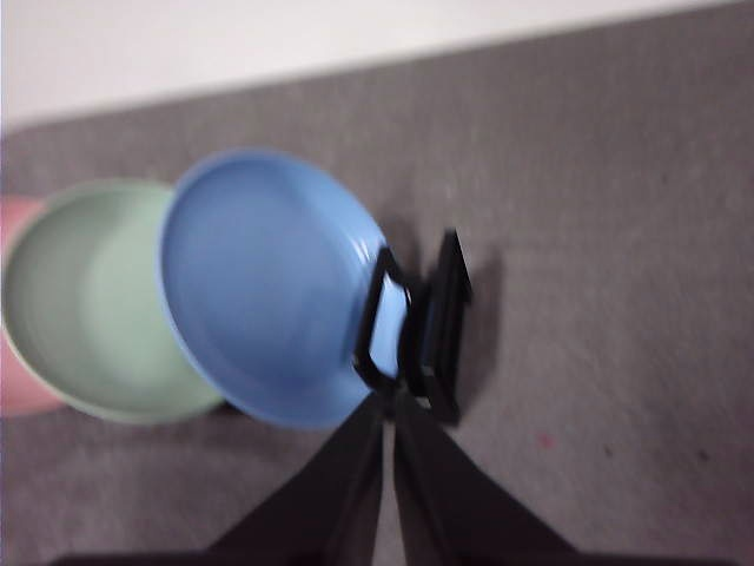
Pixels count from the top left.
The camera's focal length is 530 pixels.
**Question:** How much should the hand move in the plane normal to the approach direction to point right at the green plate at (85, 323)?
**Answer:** Left 219 millimetres, down 97 millimetres.

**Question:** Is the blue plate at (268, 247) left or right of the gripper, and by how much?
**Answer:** Left 85 millimetres.

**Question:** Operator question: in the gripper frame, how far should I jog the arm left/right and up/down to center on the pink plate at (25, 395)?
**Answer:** Left 291 millimetres, down 169 millimetres.

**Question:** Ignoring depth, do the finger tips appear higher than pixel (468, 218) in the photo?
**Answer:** No.

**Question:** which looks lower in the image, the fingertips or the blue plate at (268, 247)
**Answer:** The fingertips.

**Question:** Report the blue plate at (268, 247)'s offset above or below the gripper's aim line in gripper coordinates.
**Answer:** Down 42 millimetres.

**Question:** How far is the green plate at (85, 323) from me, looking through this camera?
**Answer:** 389 millimetres.

